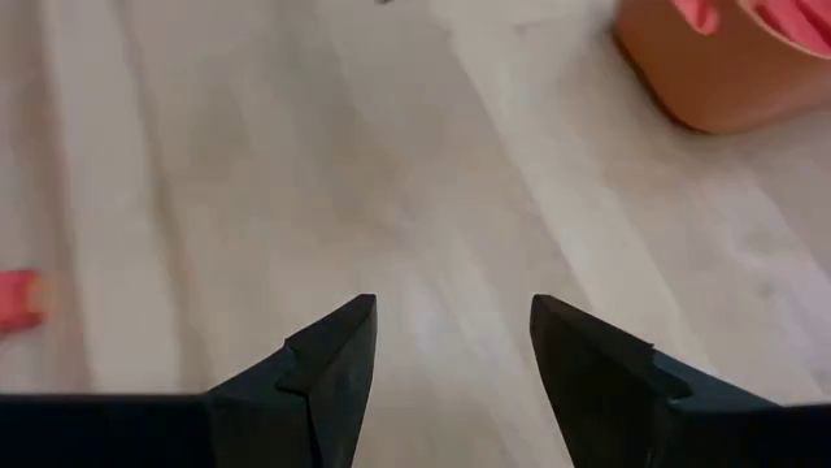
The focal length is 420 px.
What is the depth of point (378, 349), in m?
0.20
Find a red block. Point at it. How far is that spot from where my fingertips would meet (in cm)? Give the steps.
Where the fingertips would meet: pixel (459, 307), depth ~ 10.9 cm
Red block: pixel (20, 298), depth ~ 18.5 cm
Ahead = object depth - fingertip depth = 18.5 - 10.9 = 7.6 cm
Right of the fingertips ~ -18.8 cm
Down from the fingertips ~ 0.9 cm
Straight-line distance = sqrt(ahead**2 + right**2 + down**2) = sqrt(7.6**2 + (-18.8)**2 + 0.9**2) = 20.3 cm
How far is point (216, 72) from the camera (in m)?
0.25
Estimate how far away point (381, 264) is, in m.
0.22
